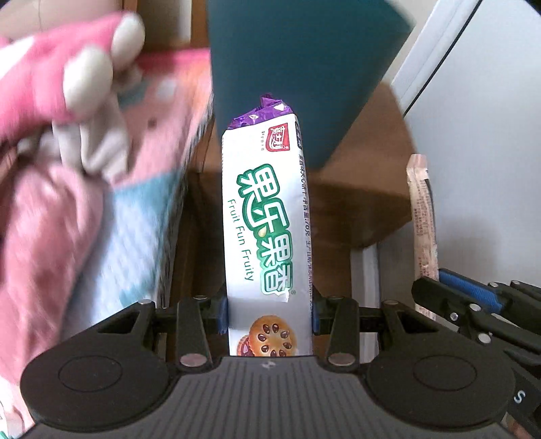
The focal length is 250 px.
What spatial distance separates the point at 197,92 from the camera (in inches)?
17.11

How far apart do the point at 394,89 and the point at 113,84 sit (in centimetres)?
70.9

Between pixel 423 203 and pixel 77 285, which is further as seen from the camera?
pixel 77 285

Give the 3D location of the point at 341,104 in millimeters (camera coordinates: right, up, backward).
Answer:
(83, 137, -257)

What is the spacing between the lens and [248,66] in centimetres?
22.1

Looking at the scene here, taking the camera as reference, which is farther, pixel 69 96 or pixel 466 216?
pixel 466 216

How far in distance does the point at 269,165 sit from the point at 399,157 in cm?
43.2

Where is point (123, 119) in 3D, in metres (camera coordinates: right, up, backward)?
(-0.238, 0.174, -0.341)

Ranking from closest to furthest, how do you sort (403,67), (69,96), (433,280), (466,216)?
(433,280)
(69,96)
(466,216)
(403,67)

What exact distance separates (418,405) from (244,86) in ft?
0.953

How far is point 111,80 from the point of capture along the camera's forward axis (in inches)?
10.41

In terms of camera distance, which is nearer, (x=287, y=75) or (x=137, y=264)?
(x=287, y=75)

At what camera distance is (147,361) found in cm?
5.5

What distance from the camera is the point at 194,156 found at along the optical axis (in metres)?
0.397

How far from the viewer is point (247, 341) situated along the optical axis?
0.113 m

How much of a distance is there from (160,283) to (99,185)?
0.172m

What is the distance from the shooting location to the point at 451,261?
436 mm

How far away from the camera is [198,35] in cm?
39.2

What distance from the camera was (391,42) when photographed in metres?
0.170

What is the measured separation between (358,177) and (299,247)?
0.343m

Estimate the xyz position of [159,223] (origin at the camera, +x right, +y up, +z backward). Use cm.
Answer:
(-15.6, 0.2, -34.1)

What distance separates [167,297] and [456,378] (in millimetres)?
419

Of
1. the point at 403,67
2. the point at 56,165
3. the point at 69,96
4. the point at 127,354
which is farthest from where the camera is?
the point at 403,67
